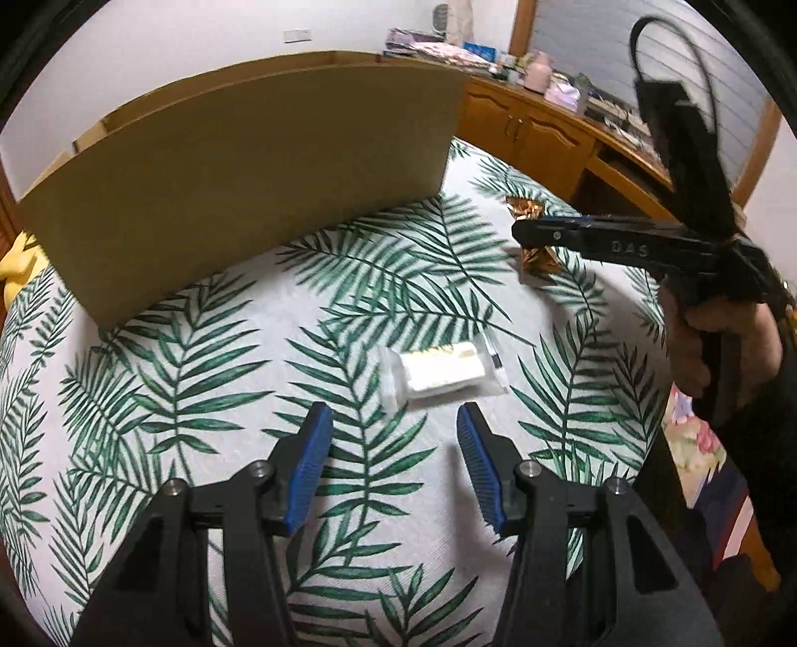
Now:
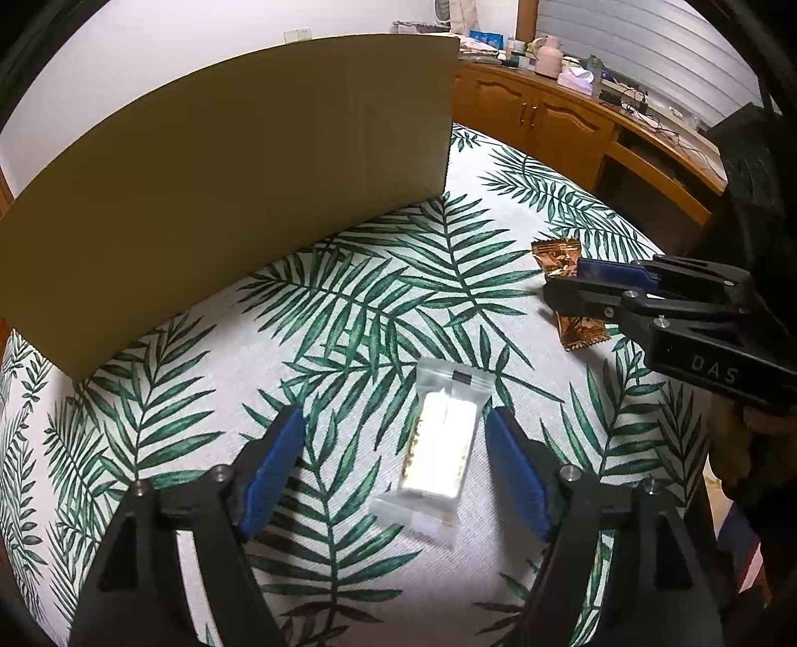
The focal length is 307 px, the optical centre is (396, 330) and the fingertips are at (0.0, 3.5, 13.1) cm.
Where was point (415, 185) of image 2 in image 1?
[420, 185]
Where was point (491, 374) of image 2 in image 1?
[479, 322]
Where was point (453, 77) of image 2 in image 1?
[457, 105]
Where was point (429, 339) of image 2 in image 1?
[433, 296]
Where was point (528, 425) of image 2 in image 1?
[509, 360]
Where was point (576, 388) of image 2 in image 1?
[545, 337]
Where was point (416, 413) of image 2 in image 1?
[426, 345]
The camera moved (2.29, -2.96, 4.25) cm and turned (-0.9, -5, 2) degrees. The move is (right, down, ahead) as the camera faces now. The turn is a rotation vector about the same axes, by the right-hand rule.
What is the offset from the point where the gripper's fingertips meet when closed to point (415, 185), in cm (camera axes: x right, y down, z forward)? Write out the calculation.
Same point in image 1: (420, 185)
Lens distortion: small
With the camera's turn undone = (420, 185) rotated by (0.9, 5, -2) degrees = (442, 176)
Parallax in x = 442 - 415 = 27 px
Pixels from centre = 442 - 396 = 46 px
Depth = (focal length * move right - pixels from centre * move ahead) / parallax = (307 * 2.29 - 46 * 4.25) / 27 = (703.03 - 195.5) / 27 = 507.53 / 27 = 18.8 cm
Right of the camera ≈ 1.3 cm
Down from the camera ≈ -9.7 cm
Offset = (right, down, depth) - fingertips = (1.3, -9.7, 18.8) - (0.0, 3.5, 13.1) = (1.3, -13.2, 5.7) cm
Between the fingers? no
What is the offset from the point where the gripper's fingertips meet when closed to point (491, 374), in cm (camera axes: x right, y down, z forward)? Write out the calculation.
Same point in image 1: (479, 322)
Lens distortion: small
With the camera's turn undone = (479, 322) rotated by (0.9, 5, -2) degrees = (508, 313)
Parallax in y = 313 - 374 = -61 px
Pixels from centre = 313 - 330 = -17 px
Depth = (focal length * move down - pixels from centre * move ahead) / parallax = (307 * (-2.96) - (-17) * 4.25) / (-61) = (-908.72 - (-72.25)) / (-61) = -836.47 / (-61) = 13.7 cm
Right of the camera ≈ 4.4 cm
Down from the camera ≈ 2.0 cm
Offset = (right, down, depth) - fingertips = (4.4, 2.0, 13.7) - (0.0, 3.5, 13.1) = (4.4, -1.5, 0.6) cm
Between the fingers? maybe
